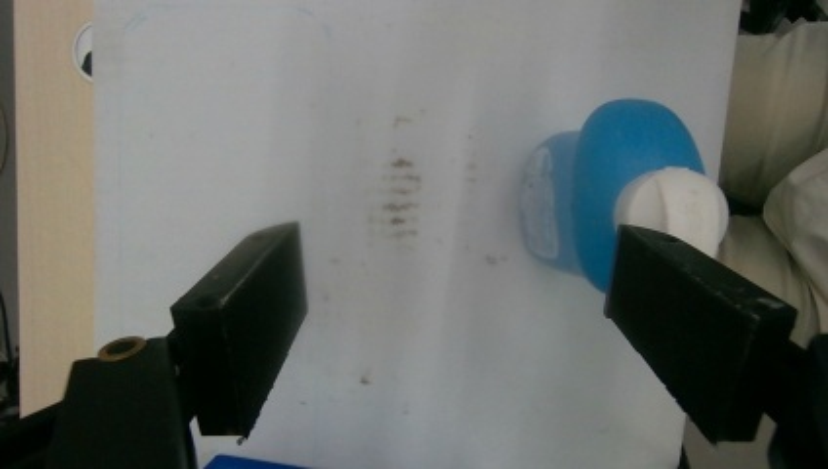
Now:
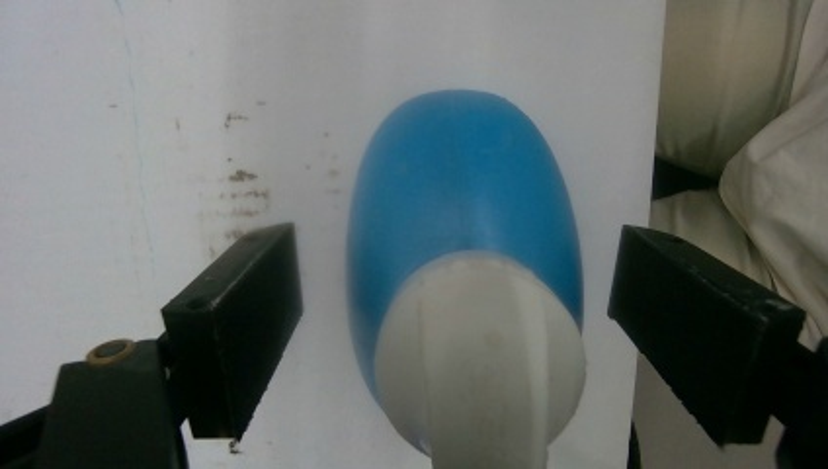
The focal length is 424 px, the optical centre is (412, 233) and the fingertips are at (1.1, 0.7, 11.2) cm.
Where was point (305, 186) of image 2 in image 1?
[449, 174]
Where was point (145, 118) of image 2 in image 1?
[334, 115]
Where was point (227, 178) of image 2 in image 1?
[390, 164]
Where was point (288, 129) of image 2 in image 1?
[440, 131]
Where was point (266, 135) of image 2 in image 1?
[424, 134]
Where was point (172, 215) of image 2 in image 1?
[344, 189]
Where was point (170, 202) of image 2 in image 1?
[344, 178]
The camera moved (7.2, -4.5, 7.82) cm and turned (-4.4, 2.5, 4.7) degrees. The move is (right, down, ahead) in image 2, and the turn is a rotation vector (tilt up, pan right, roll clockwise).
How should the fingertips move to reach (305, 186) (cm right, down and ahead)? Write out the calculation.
In image 1: (449, 174)
Lens distortion: small
Corrected for the turn = (449, 174) rotated by (4.4, -2.5, -4.7) degrees = (424, 138)
Shift in x = 424 - 305 = 119 px
Pixels from centre = 424 - 412 = 12 px
Depth = (focal length * move right - pixels from centre * move ahead) / shift = (424 * 7.2 - 12 * 7.82) / 119 = (3052.8 - 93.84) / 119 = 2958.96 / 119 = 24.9 cm
Right of the camera = (x - centre x) * depth / focal length = (305 - 412) * 24.9 / 424 = -6.3 cm
Down from the camera = (y - centre y) * depth / focal length = (186 - 233) * 24.9 / 424 = -2.8 cm
From the fingertips = (right, down, depth) - fingertips = (-6.3, -2.8, 24.9) - (1.1, 0.7, 11.2) = (-7.4, -3.5, 13.7) cm
Between the fingers? no
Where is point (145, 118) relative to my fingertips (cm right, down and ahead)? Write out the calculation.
In image 1: (334, 115)
Lens distortion: small
Corrected for the turn = (334, 115) rotated by (4.4, -2.5, -4.7) degrees = (301, 86)
Shift in x = 301 - 145 = 156 px
Pixels from centre = 301 - 412 = -111 px
Depth = (focal length * move right - pixels from centre * move ahead) / shift = (424 * 7.2 - (-111) * 7.82) / 156 = (3052.8 - (-868.02)) / 156 = 3920.82 / 156 = 25.1 cm
Right of the camera ~ -16.0 cm
Down from the camera ~ -6.9 cm
From the fingertips = (right, down, depth) - fingertips = (-16.0, -6.9, 25.1) - (1.1, 0.7, 11.2) = (-17.1, -7.6, 13.9) cm
Between the fingers? no
